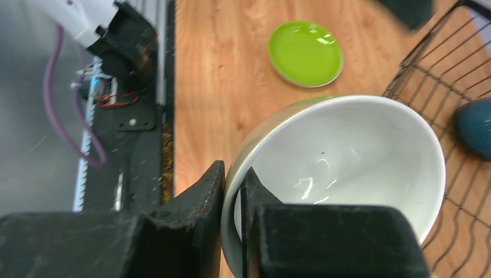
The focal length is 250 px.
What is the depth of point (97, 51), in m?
0.332
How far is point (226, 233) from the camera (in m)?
0.112
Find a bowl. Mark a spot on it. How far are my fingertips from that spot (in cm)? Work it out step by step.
Where the fingertips would meet: pixel (233, 167), depth ≈ 14.9 cm
Bowl: pixel (345, 150), depth ≈ 16.2 cm
Forward = object depth − fingertip depth = 16.2 − 14.9 = 1.3 cm
Right of the fingertips ≈ 7.3 cm
Down from the fingertips ≈ -1.0 cm
Distance = √(forward² + right² + down²) = √(1.3² + 7.3² + (-1.0)²) = 7.5 cm
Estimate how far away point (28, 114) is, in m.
0.422
